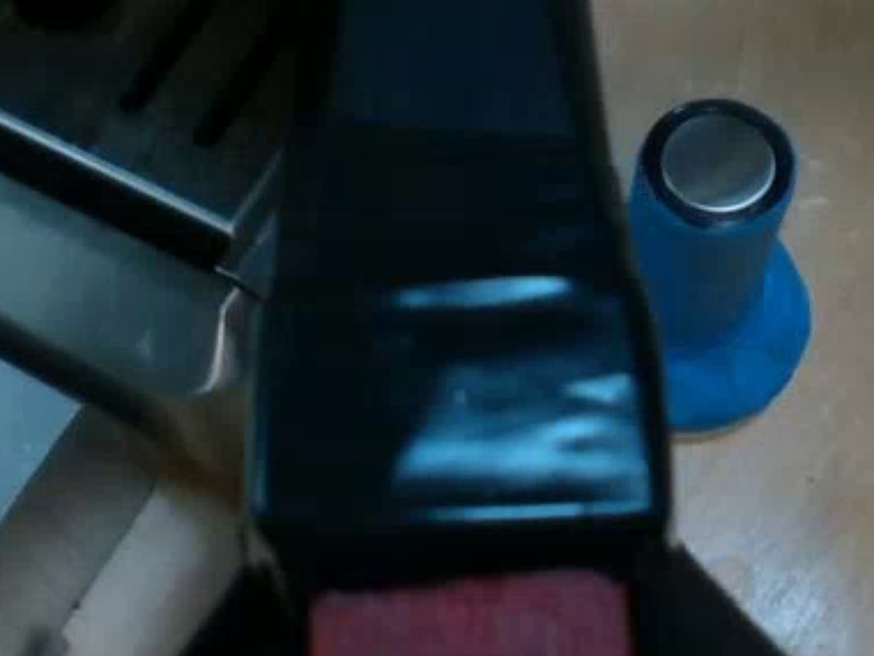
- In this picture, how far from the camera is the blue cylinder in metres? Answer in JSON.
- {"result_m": 0.225}
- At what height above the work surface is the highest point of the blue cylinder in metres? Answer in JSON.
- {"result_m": 0.069}
